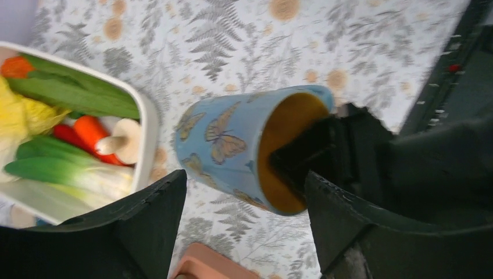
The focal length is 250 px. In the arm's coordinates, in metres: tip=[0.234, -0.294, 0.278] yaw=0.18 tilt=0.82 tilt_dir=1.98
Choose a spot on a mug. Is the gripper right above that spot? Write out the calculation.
Mug: pixel (232, 151)
Going straight down, the gripper lands at: (244, 173)
Offset right in the picture ≈ -0.008 m
Offset up in the picture ≈ 0.013 m
Picture right, in the arm's axes = (cos(yaw), sin(yaw)) = (cos(0.18), sin(0.18)) = (0.984, 0.179)
Picture up, in the arm's axes = (-sin(yaw), cos(yaw)) = (-0.179, 0.984)
Move = offset right × picture right + offset up × picture up = -0.008 × (0.984, 0.179) + 0.013 × (-0.179, 0.984) = (-0.010, 0.011) m
New position = tip + move = (0.234, -0.294) + (-0.010, 0.011) = (0.224, -0.283) m
Distance to move = √((-0.010)² + 0.011²) = 0.015 m
Lined up (within 0.02 m)? 0.015 < 0.02, so yes
